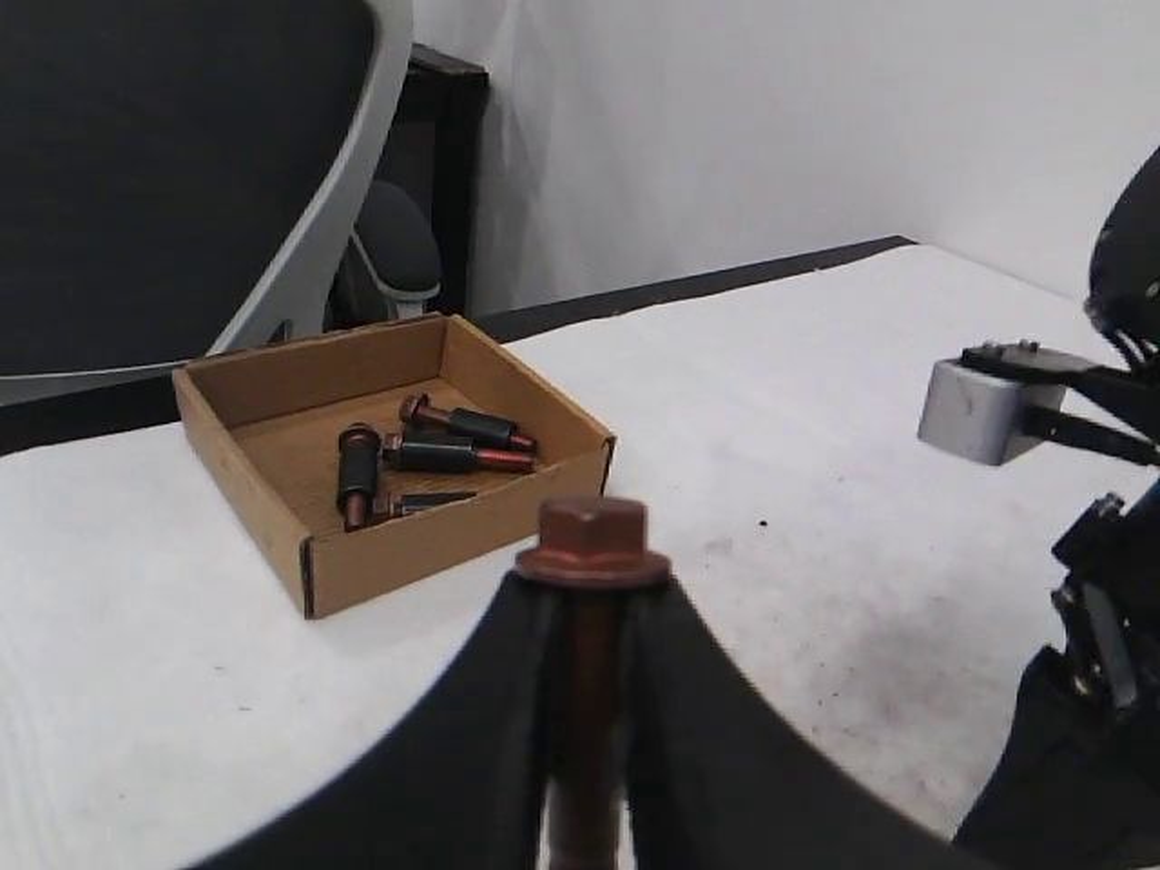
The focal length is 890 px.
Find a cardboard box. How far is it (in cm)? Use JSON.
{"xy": [267, 412], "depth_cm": 47.9}
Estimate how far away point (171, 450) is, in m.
0.449
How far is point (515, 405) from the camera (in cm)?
48.7
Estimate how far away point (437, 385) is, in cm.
53.1
